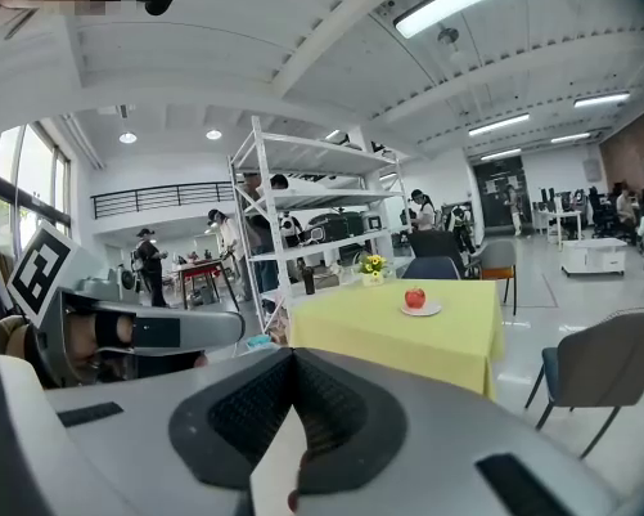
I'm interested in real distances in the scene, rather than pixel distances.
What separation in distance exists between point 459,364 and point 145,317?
640 mm

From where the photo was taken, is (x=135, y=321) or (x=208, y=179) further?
(x=208, y=179)

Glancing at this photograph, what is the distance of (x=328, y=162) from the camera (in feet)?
6.616

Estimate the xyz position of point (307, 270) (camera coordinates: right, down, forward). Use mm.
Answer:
(-106, 99, 1477)

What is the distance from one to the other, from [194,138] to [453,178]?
8.193 meters

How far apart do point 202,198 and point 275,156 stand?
6264 mm

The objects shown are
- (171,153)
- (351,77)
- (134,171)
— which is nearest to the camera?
(351,77)

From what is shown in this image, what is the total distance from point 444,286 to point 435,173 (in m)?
5.579

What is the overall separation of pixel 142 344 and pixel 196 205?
7722 mm

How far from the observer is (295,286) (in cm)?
172.3

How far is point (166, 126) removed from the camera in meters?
3.998

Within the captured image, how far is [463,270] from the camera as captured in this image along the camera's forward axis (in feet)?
4.878

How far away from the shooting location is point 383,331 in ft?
2.079

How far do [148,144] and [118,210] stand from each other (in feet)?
8.116

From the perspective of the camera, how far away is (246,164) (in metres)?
1.554

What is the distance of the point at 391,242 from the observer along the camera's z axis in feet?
9.903

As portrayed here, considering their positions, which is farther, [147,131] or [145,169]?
[145,169]

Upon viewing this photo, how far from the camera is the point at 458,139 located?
4.118 m

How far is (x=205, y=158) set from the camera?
607.6 centimetres

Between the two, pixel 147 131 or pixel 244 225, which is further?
pixel 147 131

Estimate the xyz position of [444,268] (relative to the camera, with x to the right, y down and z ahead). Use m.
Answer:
(0.821, 0.071, 1.226)

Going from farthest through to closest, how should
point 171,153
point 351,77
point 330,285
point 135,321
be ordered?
1. point 171,153
2. point 351,77
3. point 330,285
4. point 135,321

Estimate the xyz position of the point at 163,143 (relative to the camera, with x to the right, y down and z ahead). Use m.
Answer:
(-5.229, -3.940, 4.651)
